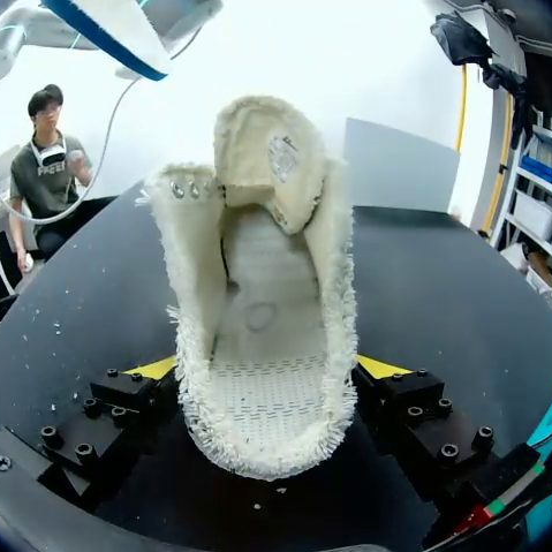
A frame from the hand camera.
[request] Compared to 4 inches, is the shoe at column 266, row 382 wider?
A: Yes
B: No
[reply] B
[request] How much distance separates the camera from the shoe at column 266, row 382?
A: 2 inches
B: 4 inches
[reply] B
